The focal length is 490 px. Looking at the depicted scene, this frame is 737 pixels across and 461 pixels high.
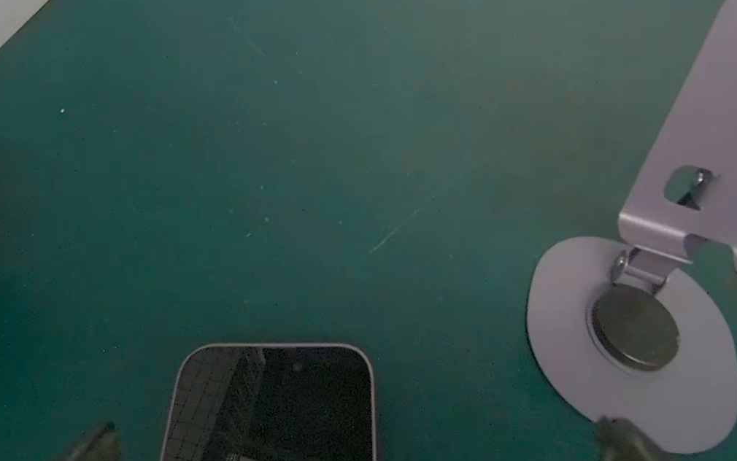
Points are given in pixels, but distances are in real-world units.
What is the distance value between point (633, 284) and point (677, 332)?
23 millimetres

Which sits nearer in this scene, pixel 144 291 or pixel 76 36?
pixel 144 291

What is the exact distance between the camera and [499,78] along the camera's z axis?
0.289m

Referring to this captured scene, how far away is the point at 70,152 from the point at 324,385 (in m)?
0.170

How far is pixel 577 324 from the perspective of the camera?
0.207 m

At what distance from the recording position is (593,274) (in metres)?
0.220

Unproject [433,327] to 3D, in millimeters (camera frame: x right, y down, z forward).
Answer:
(26, 35, 204)

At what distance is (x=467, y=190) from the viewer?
0.792ft

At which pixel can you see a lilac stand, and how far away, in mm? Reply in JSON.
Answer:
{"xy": [726, 207], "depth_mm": 160}

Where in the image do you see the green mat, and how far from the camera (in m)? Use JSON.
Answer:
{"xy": [272, 93], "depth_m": 0.271}

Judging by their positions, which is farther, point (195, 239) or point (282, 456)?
point (195, 239)

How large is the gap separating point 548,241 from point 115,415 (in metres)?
0.187

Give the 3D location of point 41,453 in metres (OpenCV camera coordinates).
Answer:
(-0.111, 0.069, 0.172)

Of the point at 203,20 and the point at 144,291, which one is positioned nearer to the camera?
the point at 144,291

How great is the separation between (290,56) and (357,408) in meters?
0.196

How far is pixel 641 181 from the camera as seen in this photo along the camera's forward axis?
164 millimetres

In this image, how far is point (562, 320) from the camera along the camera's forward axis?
20.8 cm

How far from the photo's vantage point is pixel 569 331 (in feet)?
0.673

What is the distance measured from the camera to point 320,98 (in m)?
0.270
